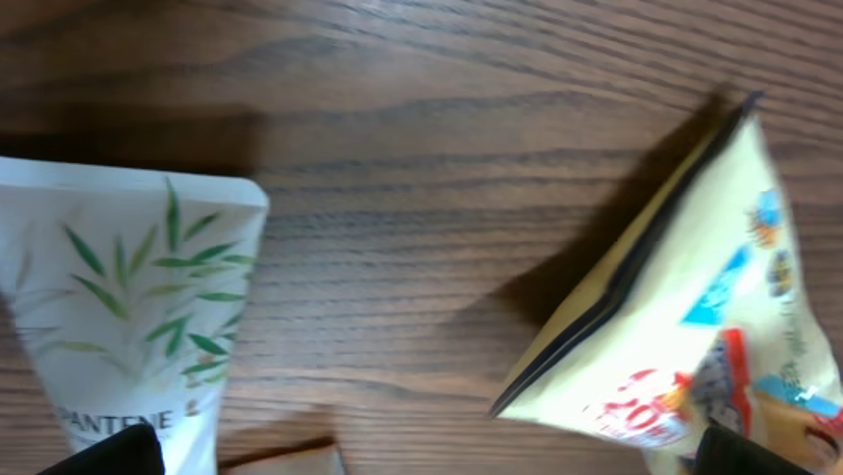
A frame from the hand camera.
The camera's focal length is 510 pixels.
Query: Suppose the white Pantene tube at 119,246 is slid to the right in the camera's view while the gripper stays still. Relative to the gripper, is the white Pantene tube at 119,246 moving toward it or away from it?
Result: toward it
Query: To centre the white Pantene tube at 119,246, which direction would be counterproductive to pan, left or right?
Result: right
